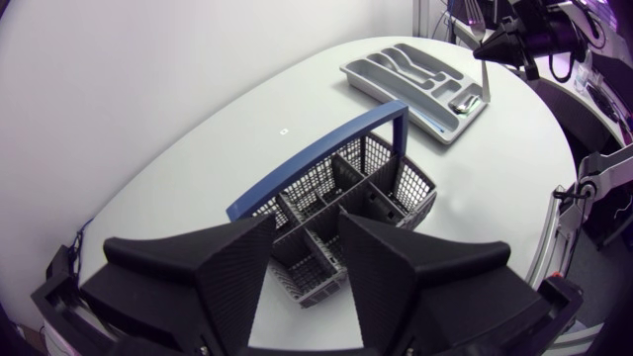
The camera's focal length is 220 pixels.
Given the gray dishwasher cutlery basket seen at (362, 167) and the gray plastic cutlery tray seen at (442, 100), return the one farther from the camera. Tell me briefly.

The gray plastic cutlery tray.

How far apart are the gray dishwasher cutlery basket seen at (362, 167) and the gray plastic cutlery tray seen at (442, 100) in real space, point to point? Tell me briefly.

About 12.7 inches.

